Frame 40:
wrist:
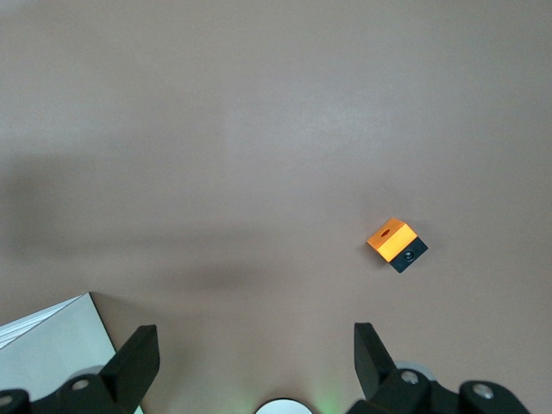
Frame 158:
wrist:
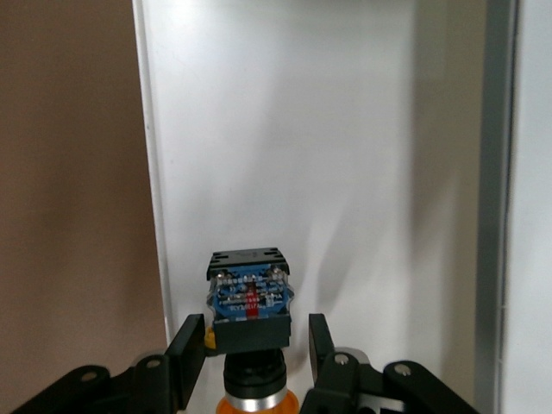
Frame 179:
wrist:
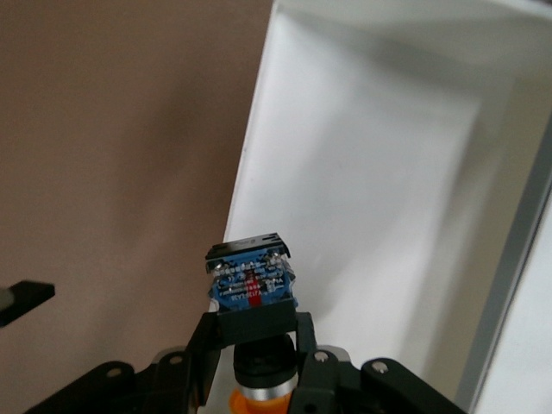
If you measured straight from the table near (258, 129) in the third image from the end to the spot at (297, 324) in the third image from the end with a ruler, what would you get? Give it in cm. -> 41.1
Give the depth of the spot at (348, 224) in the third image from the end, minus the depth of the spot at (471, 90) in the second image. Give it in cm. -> 50.6
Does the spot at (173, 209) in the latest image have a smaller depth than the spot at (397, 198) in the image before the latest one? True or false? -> False.
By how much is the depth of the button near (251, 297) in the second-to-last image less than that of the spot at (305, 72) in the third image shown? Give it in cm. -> 4.7
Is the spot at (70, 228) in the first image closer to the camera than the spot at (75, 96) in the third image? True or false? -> False.
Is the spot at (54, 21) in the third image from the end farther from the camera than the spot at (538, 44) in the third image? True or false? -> True.
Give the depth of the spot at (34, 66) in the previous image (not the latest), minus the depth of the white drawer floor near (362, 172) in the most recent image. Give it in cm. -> 13.3
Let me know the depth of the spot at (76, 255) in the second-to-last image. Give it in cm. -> 35.8
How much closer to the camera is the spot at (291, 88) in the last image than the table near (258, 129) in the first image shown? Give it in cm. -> 47.2
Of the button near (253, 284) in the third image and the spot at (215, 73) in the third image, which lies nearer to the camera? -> button near (253, 284) in the third image
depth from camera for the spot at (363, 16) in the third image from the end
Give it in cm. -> 62.3
